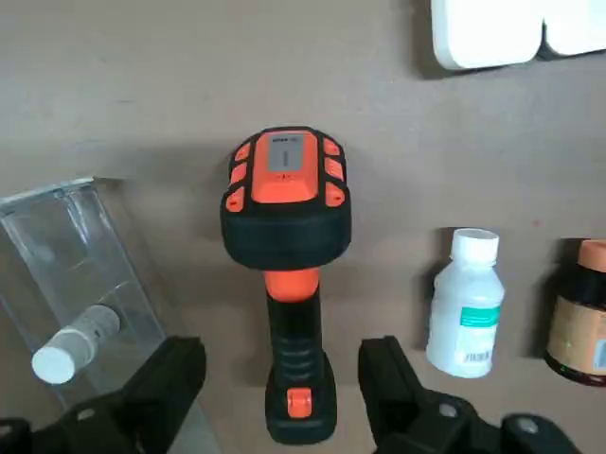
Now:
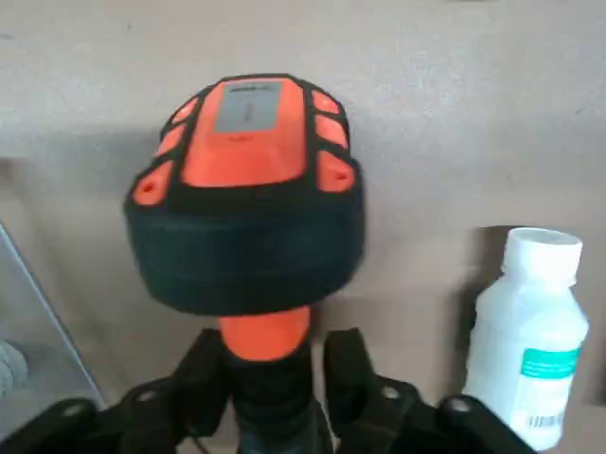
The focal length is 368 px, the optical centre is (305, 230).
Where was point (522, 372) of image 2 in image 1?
[461, 323]
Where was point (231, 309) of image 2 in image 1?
[284, 263]
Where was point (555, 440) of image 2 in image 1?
[485, 371]
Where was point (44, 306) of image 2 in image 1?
[133, 279]
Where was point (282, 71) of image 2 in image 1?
[304, 125]
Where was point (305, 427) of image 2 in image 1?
[317, 345]
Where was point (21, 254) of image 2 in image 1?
[121, 243]
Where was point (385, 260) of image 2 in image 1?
[372, 249]
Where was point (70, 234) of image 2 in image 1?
[155, 229]
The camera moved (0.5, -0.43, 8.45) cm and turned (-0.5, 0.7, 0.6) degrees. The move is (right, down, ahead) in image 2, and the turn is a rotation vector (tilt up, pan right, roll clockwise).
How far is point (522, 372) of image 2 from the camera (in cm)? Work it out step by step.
Match in image 1: (461, 323)
Lens distortion: small
With the camera's turn undone = (461, 323) rotated by (0.5, -0.7, -0.6) degrees = (456, 318)
Shift in x = 456 − 522 = -66 px
Pixels from centre = 456 − 305 = 151 px
Depth = (focal length × move right − pixels from centre × move ahead) ÷ shift = (368 × 0.5 − 151 × 8.45) ÷ (-66) = (184 − 1275.95) ÷ (-66) = -1091.95 ÷ (-66) = 16.5 cm
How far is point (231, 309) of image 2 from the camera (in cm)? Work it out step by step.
Match in image 1: (284, 263)
Lens distortion: small
With the camera's turn undone = (284, 263) rotated by (0.5, -0.7, -0.6) degrees = (280, 260)
Shift in x = 280 − 231 = 49 px
Pixels from centre = 280 − 305 = -25 px
Depth = (focal length × move right − pixels from centre × move ahead) ÷ shift = (368 × 0.5 − (-25) × 8.45) ÷ 49 = (184 − (-211.25)) ÷ 49 = 395.25 ÷ 49 = 8.1 cm
